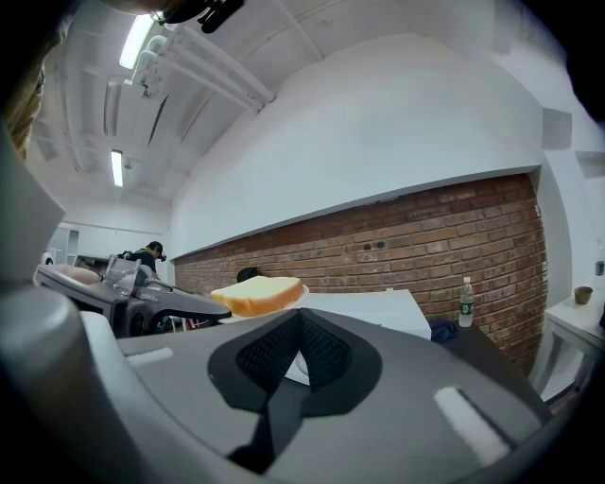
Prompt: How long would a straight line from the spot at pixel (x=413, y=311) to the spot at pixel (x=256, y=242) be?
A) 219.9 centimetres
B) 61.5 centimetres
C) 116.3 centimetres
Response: C

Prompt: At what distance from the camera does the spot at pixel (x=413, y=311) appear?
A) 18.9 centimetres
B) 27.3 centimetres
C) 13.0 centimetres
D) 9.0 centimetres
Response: B

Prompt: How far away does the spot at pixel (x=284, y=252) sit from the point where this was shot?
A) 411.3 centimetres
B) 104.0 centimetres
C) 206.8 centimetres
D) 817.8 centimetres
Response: B

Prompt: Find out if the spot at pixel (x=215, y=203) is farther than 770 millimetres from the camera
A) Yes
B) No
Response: A

